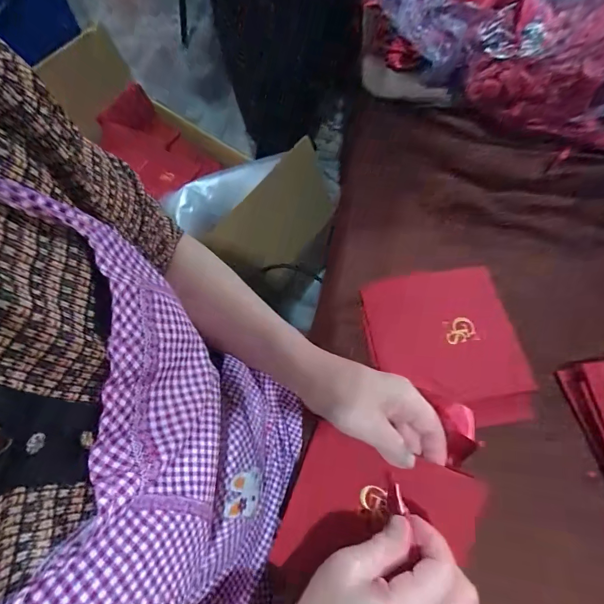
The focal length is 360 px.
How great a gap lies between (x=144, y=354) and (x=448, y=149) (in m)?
0.512

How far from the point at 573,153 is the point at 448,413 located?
1.251 ft

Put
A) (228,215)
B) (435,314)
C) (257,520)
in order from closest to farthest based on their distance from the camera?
(257,520) → (435,314) → (228,215)

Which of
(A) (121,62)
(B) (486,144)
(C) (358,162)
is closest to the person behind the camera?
(B) (486,144)

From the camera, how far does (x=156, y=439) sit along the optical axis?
0.208 meters

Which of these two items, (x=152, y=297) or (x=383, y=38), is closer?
(x=152, y=297)

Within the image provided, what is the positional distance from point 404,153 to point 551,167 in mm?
194

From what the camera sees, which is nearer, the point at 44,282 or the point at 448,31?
the point at 44,282

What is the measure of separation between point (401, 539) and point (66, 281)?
26.6 cm

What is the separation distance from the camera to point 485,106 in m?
0.487

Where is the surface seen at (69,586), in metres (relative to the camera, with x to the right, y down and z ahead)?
(-0.111, 0.137, 0.161)

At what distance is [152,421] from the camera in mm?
216

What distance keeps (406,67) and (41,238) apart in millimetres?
533

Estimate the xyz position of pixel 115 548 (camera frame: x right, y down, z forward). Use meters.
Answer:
(-0.102, 0.135, 0.185)

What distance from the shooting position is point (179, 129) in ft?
3.045

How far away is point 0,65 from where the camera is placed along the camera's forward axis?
0.522 ft

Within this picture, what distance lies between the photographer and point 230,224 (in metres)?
0.869

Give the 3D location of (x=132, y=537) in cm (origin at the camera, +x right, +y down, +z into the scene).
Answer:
(-9.7, 13.5, 19.5)

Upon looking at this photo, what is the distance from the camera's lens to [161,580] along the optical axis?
0.662ft

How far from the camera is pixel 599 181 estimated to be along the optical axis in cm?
47.9

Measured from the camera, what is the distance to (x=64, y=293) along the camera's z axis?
0.177 m

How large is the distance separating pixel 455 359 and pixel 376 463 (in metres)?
0.132

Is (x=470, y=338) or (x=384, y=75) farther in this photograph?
(x=384, y=75)
